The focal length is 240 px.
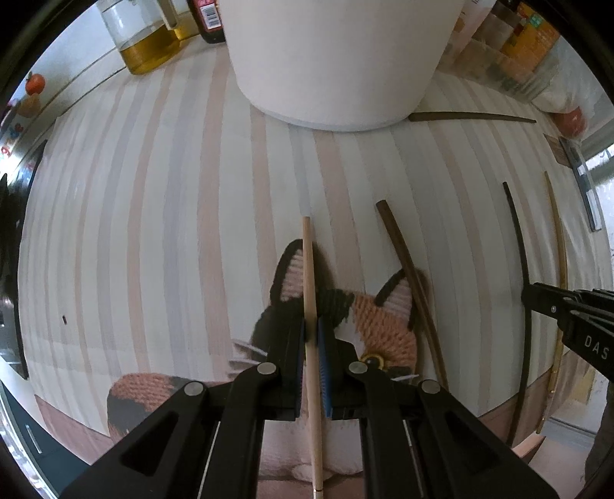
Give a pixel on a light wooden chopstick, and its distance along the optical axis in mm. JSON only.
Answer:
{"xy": [310, 284], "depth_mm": 124}

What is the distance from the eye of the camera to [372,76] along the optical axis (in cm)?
9.5

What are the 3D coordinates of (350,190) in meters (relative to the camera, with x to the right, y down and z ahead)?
(0.025, -0.044, 0.140)

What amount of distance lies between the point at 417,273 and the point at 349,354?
75mm

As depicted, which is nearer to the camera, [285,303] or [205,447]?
[205,447]

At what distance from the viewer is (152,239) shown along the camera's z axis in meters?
0.134

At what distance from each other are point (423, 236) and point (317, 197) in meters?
0.071

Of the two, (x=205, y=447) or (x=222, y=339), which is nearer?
(x=205, y=447)

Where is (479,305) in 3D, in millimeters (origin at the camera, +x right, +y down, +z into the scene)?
(117, 30, 129)

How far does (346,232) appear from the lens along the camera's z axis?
0.135 metres

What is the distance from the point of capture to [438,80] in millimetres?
161

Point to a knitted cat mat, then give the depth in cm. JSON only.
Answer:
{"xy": [384, 319], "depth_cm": 12.8}

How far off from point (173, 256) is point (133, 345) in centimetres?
7.2

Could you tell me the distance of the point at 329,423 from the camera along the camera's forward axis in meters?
0.117

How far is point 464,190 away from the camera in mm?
141

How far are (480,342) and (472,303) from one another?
3.0cm

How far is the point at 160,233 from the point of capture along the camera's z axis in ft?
0.442

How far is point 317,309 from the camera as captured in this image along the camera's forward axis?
0.128 metres
